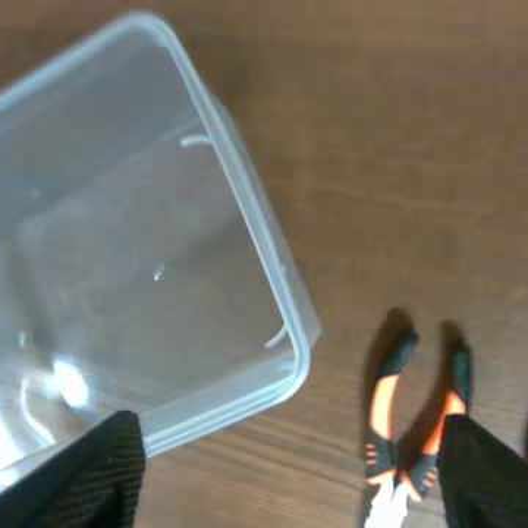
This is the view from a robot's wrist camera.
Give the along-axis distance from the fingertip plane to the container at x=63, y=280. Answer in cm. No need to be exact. 23cm.
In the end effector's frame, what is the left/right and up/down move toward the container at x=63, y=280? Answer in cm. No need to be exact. 16cm left, 8cm down.
